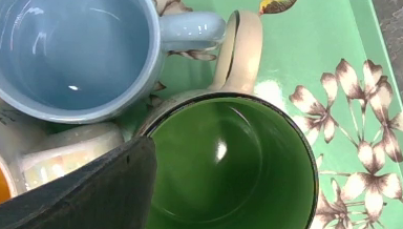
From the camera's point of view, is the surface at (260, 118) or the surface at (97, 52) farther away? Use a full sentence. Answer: When the surface at (97, 52) and the surface at (260, 118) are compared by camera distance, the farther is the surface at (97, 52).
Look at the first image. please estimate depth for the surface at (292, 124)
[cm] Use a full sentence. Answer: The estimated depth of the surface at (292, 124) from the camera is 23.7 cm.
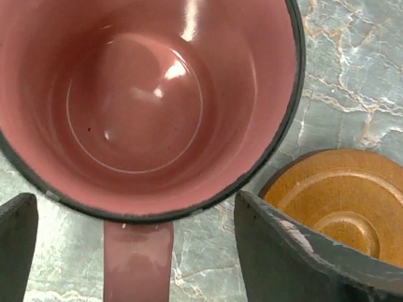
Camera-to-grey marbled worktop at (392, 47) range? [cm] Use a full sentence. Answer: The grey marbled worktop at (392, 47) appears at a camera distance of 25.3 cm.
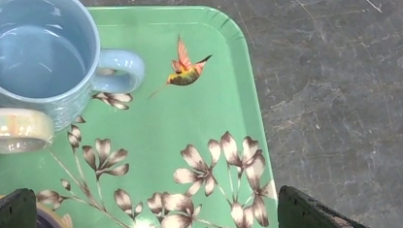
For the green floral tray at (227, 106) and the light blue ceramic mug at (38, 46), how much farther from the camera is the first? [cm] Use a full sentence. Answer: The green floral tray at (227, 106) is more remote from the camera than the light blue ceramic mug at (38, 46) by 6.8 cm.
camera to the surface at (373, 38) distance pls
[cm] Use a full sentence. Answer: From the lens, the surface at (373, 38) is about 53.9 cm away.
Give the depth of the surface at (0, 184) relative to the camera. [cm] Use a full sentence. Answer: The estimated depth of the surface at (0, 184) from the camera is 32.9 cm.
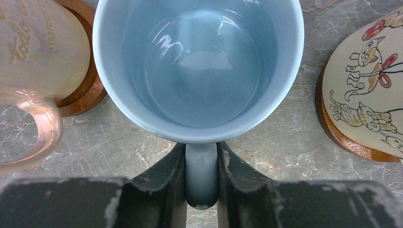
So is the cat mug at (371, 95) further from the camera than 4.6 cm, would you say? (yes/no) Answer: Yes.
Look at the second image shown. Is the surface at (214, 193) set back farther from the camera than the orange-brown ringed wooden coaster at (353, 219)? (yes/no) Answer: No.
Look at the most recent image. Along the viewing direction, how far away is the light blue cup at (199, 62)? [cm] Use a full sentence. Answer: The camera depth at the light blue cup at (199, 62) is 15.5 cm.
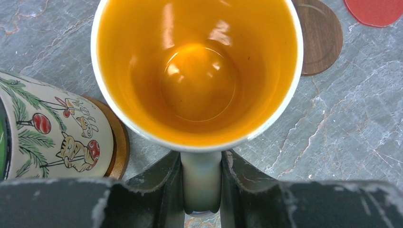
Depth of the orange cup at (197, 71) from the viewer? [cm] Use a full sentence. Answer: Relative to the camera, the orange cup at (197, 71) sits at a depth of 14.7 cm.
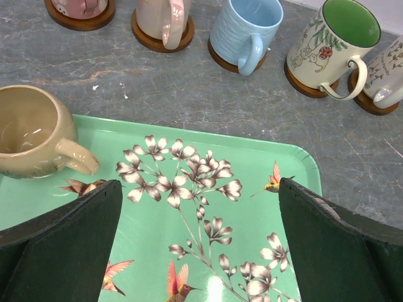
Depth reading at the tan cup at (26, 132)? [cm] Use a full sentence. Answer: Relative to the camera, the tan cup at (26, 132) sits at a depth of 34.5 cm.
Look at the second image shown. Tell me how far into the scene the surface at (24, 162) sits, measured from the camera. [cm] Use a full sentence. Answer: Relative to the camera, the surface at (24, 162) sits at a depth of 9.6 cm.
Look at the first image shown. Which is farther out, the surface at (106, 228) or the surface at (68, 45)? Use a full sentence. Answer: Between the surface at (106, 228) and the surface at (68, 45), the one lying at greater depth is the surface at (68, 45).
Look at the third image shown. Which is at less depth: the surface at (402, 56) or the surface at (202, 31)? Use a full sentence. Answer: Looking at the surface at (402, 56) and the surface at (202, 31), what sits nearer the lens is the surface at (202, 31).
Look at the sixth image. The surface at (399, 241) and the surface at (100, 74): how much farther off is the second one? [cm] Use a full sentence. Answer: The surface at (100, 74) is farther from the camera than the surface at (399, 241) by 35.4 cm.
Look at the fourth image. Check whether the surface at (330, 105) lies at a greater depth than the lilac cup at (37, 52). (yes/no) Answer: Yes.
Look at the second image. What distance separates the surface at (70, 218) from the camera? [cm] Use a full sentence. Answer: Along the camera's viewing axis, the surface at (70, 218) is 21.9 cm out.
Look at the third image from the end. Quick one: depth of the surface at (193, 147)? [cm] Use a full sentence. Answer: The camera is separated from the surface at (193, 147) by 10.0 cm.
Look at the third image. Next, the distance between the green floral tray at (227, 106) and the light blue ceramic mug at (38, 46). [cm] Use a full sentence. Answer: The 3D distance between the green floral tray at (227, 106) and the light blue ceramic mug at (38, 46) comes to 19.0 cm.
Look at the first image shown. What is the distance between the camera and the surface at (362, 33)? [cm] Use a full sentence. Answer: The image puts the surface at (362, 33) at a depth of 35.1 cm.
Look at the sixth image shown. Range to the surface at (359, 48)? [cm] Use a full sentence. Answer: The camera sees the surface at (359, 48) at a depth of 39.5 cm.
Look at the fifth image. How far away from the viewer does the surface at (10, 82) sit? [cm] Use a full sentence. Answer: The distance between the lens and the surface at (10, 82) is 10.1 cm.
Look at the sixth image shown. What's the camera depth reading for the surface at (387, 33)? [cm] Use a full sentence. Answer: The distance between the lens and the surface at (387, 33) is 62.0 cm.
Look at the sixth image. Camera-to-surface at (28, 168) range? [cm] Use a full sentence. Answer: The surface at (28, 168) lies at roughly 28.2 cm from the camera.
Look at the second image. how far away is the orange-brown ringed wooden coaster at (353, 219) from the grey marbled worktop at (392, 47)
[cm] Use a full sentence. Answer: Between the grey marbled worktop at (392, 47) and the orange-brown ringed wooden coaster at (353, 219), the distance is 10.3 cm.
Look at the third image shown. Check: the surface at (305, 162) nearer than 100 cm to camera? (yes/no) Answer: Yes.
